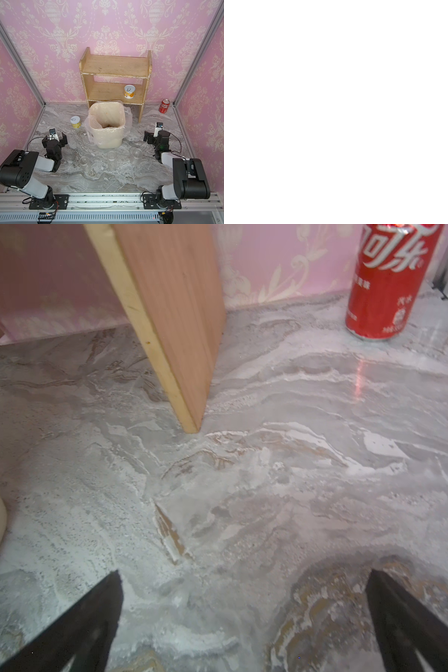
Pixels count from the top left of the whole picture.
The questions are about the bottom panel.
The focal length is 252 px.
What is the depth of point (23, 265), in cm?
35.0
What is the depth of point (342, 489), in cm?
19.8
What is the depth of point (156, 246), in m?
0.17
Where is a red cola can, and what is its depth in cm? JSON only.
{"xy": [388, 282], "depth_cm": 23.9}
